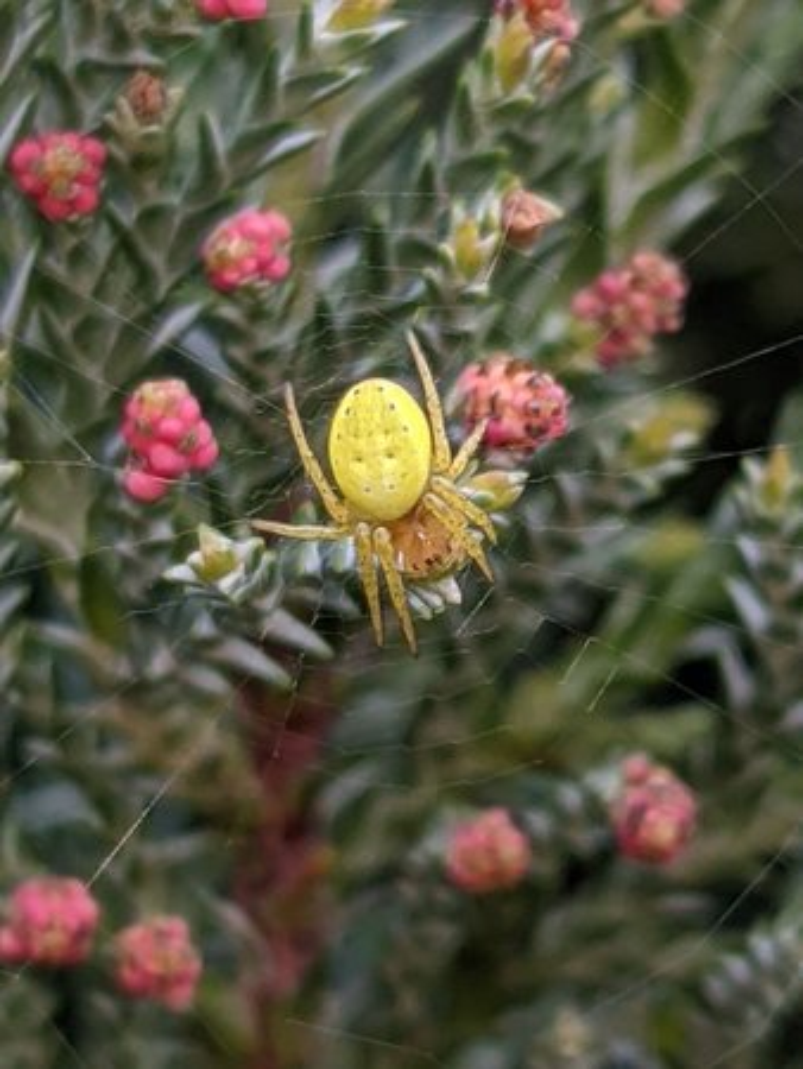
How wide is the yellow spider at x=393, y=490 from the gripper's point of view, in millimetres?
10 mm
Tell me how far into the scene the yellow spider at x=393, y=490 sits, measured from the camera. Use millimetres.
138 mm
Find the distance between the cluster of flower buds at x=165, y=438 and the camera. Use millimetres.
126 mm
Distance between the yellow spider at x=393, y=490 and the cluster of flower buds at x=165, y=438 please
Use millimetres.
15 mm
